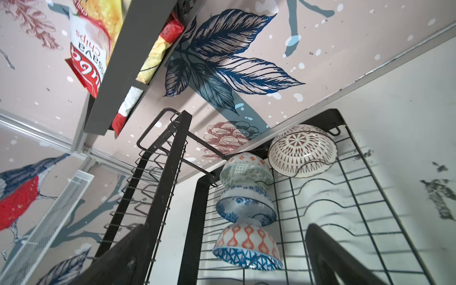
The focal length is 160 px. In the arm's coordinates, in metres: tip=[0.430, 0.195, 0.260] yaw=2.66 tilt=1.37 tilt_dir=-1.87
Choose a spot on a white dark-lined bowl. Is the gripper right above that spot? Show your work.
White dark-lined bowl: pixel (302, 150)
Where the gripper would land: (343, 282)
Gap right in the picture: about 0.026 m (as if seen from straight overhead; perspective puts the point's pixel left of the landing spot)
Gap up in the picture: about 0.193 m
Picture right, in the arm's axes = (cos(yaw), sin(yaw)) = (cos(2.66), sin(2.66)) = (-0.886, 0.463)
Picture up, in the arm's axes = (-sin(yaw), cos(yaw)) = (-0.463, -0.886)
Move = gap right * picture right + gap up * picture up = 0.026 * (-0.886, 0.463) + 0.193 * (-0.463, -0.886) = (-0.112, -0.159) m
Goal = tip + move = (0.430, 0.195) + (-0.112, -0.159) = (0.318, 0.036) m
Length of the move = sqrt((-0.112)^2 + (-0.159)^2) = 0.194 m
Lined up (within 0.02 m)? 0.194 >= 0.02, so no
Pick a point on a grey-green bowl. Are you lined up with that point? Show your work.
Grey-green bowl: pixel (245, 170)
Where the gripper would land: (343, 282)
Gap right in the picture: about -0.076 m
Gap up in the picture: about 0.165 m
Picture right, in the arm's axes = (cos(yaw), sin(yaw)) = (cos(2.66), sin(2.66)) = (-0.886, 0.463)
Picture up, in the arm's axes = (-sin(yaw), cos(yaw)) = (-0.463, -0.886)
Move = gap right * picture right + gap up * picture up = -0.076 * (-0.886, 0.463) + 0.165 * (-0.463, -0.886) = (-0.009, -0.181) m
Goal = tip + move = (0.430, 0.195) + (-0.009, -0.181) = (0.421, 0.014) m
Length of the move = sqrt((-0.009)^2 + (-0.181)^2) = 0.181 m
Lined up (within 0.02 m)? 0.181 >= 0.02, so no
